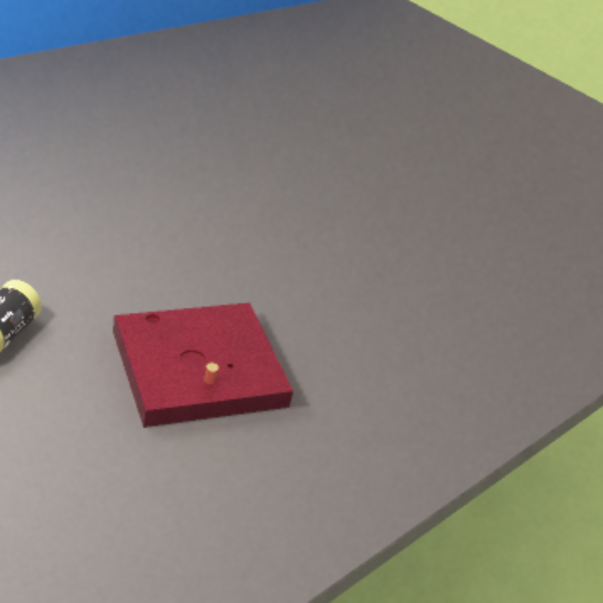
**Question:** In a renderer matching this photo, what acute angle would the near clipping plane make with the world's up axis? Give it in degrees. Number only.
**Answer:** 38

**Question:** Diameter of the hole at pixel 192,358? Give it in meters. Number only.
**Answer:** 0.029

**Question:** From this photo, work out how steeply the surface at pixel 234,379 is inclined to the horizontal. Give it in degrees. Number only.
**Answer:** 0

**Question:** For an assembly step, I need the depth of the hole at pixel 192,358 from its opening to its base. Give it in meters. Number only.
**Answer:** 0.004

